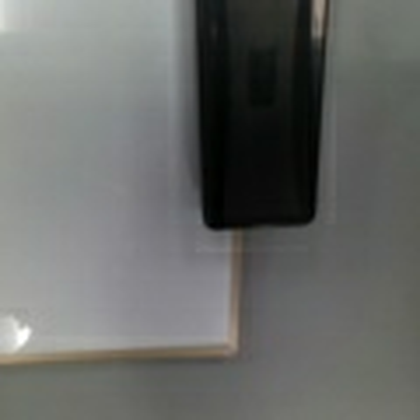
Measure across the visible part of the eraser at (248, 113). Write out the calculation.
Actual size: about 4.7 cm
Edge pixels: (201, 113), (320, 113)
Apparent size = 320 - 201 = 119 px
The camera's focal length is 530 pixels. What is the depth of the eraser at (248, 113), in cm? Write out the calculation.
Depth = focal length * actual size / apparent size = 530 * 4.7 / 119 = 20.9 cm
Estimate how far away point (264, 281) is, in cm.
27.9
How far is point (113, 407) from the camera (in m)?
0.296
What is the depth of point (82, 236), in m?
0.256
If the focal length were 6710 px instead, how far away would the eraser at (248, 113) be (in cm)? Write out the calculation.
Depth = focal length * actual size / apparent size = 6710 * 4.7 / 119 = 265.0 cm
